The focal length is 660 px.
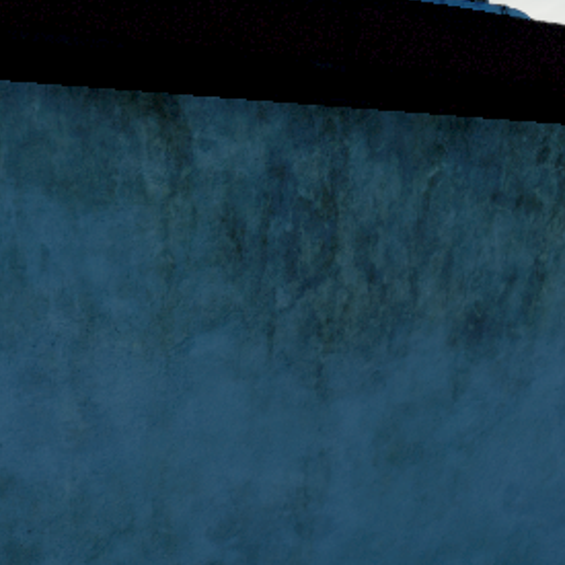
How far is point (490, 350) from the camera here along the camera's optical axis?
223 cm

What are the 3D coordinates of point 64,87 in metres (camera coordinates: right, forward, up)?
(-0.51, 1.59, 0.46)

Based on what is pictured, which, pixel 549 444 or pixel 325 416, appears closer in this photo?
pixel 325 416

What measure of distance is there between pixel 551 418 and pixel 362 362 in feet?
2.84

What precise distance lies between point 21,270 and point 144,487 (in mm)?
745

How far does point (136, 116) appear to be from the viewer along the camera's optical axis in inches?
65.3

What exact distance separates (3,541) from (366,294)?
50.1 inches

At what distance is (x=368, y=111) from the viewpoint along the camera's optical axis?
185cm

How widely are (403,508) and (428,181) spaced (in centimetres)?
116

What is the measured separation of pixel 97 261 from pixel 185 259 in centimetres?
23

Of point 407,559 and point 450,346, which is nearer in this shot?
point 450,346

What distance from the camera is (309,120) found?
1.80 metres

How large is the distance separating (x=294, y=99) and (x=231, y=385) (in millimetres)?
831

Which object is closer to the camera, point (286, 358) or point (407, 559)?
point (286, 358)

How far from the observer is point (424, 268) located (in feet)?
6.72

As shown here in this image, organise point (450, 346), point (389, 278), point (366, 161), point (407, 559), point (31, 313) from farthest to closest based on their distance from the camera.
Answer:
point (407, 559), point (450, 346), point (389, 278), point (366, 161), point (31, 313)

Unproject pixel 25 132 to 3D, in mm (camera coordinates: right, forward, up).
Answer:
(-604, 1590, 351)

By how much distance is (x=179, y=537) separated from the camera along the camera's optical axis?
6.70 ft

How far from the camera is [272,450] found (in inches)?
81.1

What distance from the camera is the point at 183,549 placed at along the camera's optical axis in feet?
6.75

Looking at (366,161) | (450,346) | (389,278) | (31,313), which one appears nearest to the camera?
(31,313)

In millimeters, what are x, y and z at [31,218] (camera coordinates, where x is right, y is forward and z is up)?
(-615, 1647, 153)

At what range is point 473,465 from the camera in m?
2.36
